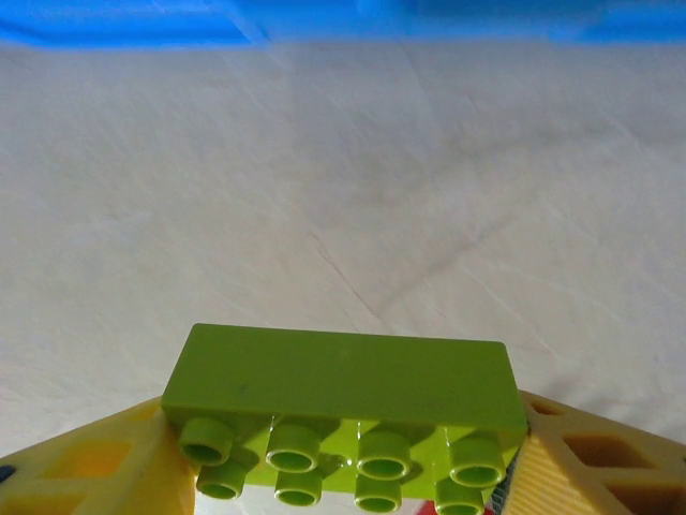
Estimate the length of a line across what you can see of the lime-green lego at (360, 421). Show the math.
True size ≈ 6.4 cm
Edge pixels: (164, 410), (525, 432)
Size in the image = √((525 − 164)² + (432 − 410)²) = 362 px
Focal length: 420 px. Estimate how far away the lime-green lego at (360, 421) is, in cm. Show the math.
Distance from the camera = focal length × true size / size in the image = 420 × 6.4 / 362 = 7.4 cm
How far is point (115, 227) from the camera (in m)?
0.173
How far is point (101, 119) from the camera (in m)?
0.161
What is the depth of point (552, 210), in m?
0.155
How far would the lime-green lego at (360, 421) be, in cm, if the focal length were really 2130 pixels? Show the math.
Distance from the camera = focal length × true size / size in the image = 2130 × 6.4 / 362 = 37.7 cm
